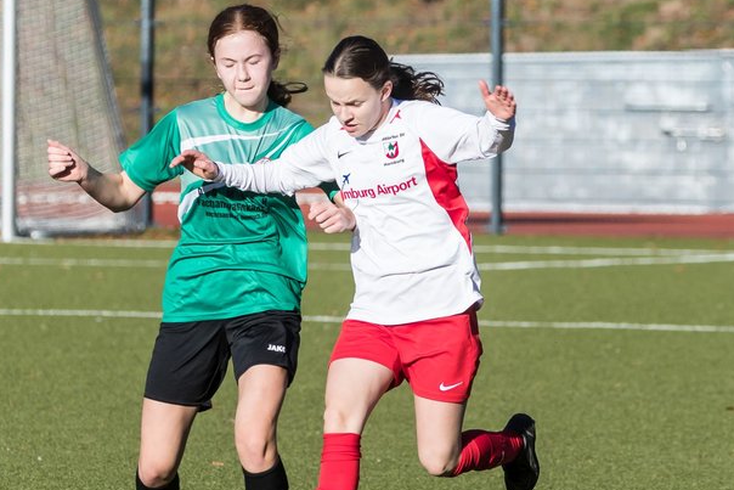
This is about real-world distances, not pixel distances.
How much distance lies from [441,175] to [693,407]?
803 centimetres

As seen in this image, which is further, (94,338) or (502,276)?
(502,276)

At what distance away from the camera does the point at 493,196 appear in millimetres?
42601

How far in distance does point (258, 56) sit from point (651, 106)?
43556mm

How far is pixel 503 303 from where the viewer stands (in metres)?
29.7

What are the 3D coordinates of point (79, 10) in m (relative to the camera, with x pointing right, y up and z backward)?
(-2.71, 2.21, -42.24)

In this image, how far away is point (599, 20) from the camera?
65.9 meters

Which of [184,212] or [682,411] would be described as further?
[682,411]

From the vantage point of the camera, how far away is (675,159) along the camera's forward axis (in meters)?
54.7

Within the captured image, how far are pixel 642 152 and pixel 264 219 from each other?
43329 millimetres

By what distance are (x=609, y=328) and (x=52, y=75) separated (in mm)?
15868

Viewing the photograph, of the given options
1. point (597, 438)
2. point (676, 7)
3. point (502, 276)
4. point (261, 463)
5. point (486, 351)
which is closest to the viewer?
point (261, 463)

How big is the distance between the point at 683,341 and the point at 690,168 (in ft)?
97.5

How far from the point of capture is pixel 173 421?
11468 millimetres

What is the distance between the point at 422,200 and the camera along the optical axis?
11543mm

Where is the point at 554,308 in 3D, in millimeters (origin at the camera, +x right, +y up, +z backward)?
(1217, -409, -29001)

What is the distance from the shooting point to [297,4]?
64536 mm

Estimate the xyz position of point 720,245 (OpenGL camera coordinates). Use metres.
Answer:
(3.33, 0.00, -42.16)

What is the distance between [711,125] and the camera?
179 feet

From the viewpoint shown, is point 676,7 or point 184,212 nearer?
point 184,212

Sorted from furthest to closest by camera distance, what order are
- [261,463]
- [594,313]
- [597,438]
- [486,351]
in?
[594,313], [486,351], [597,438], [261,463]

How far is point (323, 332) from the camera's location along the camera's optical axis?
26.0 metres

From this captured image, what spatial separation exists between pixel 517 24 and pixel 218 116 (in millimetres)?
56564
